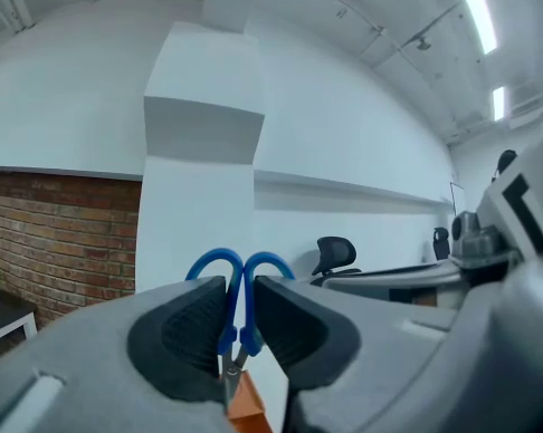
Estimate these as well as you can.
So how far away from us is the surface at (280, 292) in this picture?
=> The z-distance from the camera to the surface at (280, 292) is 92 mm.
How far does the surface at (187, 71) lie from the point of view of this shot?
=> Measured from the camera, the surface at (187, 71) is 397 mm away.
Depth estimate for the surface at (97, 246), please.
=> Relative to the camera, the surface at (97, 246) sits at a depth of 505 mm.
How far into the scene is the surface at (110, 94), counting from the camera?
=> From the viewpoint of this photo, the surface at (110, 94) is 418 mm away.
Checking: how far is the surface at (237, 99) from my camera right now?
=> In camera coordinates, the surface at (237, 99) has a depth of 471 mm.
How far back from the lens is the surface at (269, 173)?
=> Relative to the camera, the surface at (269, 173) sits at a depth of 724 mm.
How far is the surface at (259, 214) from where the picture was taken?
=> In camera coordinates, the surface at (259, 214) has a depth of 838 mm.
